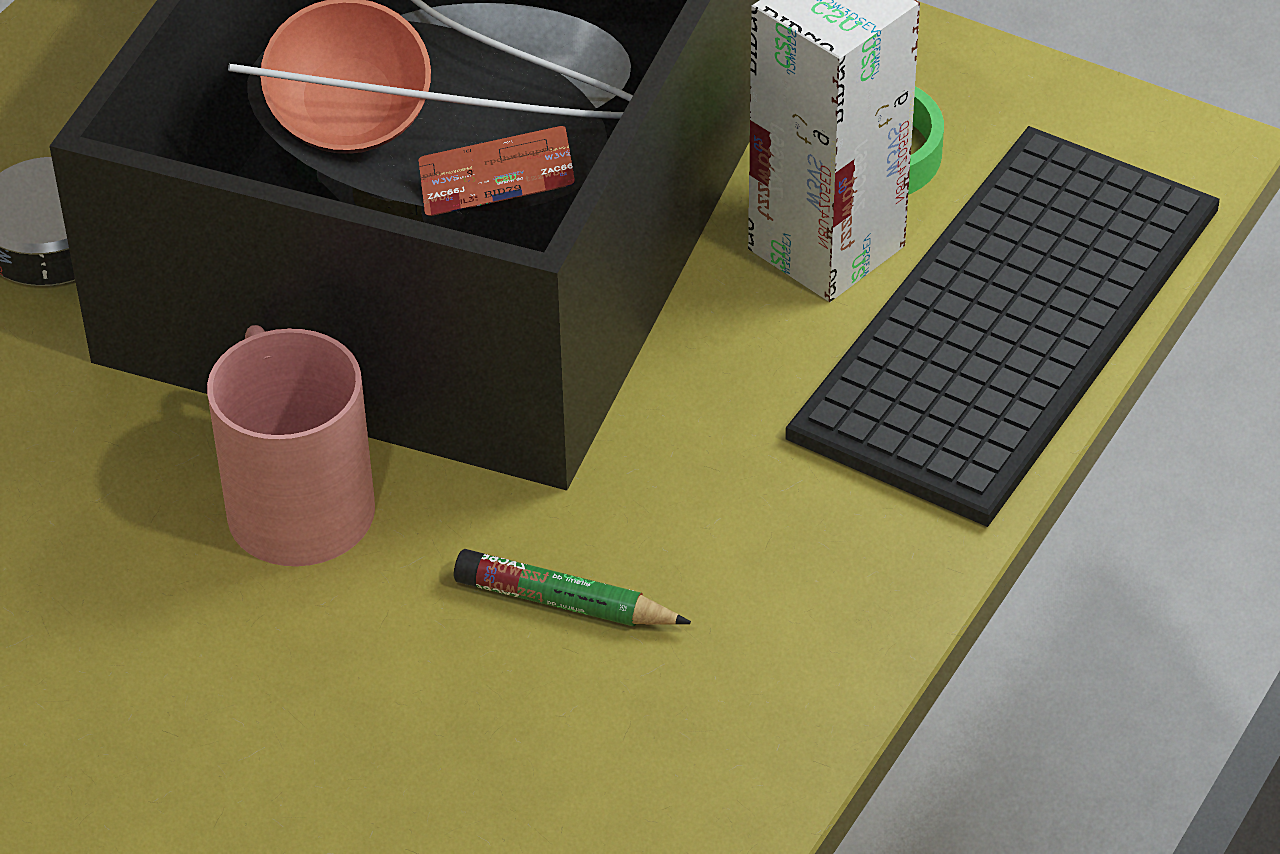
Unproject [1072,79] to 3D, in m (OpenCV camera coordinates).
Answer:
(0.275, -0.221, 2.095)

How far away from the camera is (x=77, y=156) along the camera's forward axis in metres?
1.807

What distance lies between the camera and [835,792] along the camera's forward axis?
67.30 inches

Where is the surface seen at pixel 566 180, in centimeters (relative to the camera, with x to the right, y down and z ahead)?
(-4.1, -13.8, 184.6)

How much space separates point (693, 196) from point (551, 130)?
0.120 metres

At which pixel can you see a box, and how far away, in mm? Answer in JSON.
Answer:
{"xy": [830, 136], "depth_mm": 1866}

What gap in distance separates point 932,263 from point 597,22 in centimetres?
31.6

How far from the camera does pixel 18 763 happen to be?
1.730m

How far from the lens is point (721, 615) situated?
1793 millimetres

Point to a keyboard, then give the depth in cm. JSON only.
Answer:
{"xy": [1003, 325], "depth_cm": 191.9}

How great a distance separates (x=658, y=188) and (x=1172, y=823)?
3.214ft

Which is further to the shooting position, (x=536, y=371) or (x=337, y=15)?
(x=337, y=15)

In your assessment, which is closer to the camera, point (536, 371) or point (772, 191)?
point (536, 371)

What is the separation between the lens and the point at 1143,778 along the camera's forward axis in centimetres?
267.4

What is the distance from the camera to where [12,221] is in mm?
1966

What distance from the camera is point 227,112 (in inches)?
78.75

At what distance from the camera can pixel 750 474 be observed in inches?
73.39

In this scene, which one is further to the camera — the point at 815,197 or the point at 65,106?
the point at 65,106

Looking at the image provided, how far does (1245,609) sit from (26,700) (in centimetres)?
133.6
